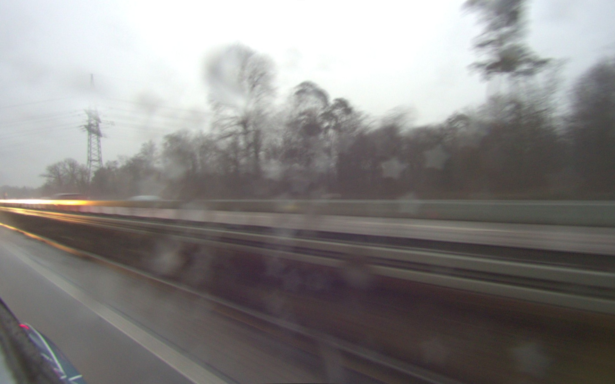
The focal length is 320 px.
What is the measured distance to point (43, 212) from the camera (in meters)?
16.5

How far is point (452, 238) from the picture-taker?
3.48 m

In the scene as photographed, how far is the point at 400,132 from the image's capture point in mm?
38520

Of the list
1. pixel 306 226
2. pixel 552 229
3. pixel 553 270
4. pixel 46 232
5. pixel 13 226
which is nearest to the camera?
pixel 553 270

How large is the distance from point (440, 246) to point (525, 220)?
41.5 inches

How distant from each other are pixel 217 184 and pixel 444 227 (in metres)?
48.4

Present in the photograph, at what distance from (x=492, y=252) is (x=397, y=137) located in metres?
37.0

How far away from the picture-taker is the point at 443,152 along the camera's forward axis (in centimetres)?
4082

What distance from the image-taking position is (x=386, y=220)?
379 cm

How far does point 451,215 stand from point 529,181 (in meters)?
0.73

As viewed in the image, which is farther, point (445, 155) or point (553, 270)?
point (445, 155)

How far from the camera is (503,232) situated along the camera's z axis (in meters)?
2.89

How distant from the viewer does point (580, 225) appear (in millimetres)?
2681

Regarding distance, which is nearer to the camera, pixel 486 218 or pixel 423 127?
pixel 486 218

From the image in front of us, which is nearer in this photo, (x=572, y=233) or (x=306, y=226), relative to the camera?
(x=572, y=233)

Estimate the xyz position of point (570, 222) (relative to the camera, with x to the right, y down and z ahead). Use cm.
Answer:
(226, 26, 270)

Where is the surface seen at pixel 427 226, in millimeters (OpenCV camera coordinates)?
(1386, 388, 3547)

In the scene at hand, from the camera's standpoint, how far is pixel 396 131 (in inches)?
1524

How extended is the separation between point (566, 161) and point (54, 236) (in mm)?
12544

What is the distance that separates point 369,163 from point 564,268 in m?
37.7

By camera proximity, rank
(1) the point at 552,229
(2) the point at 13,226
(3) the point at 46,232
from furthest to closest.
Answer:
(2) the point at 13,226 > (3) the point at 46,232 > (1) the point at 552,229

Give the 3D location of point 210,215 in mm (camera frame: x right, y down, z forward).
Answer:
(-1811, 469, 6280)

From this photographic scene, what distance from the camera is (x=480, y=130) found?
2.84 metres
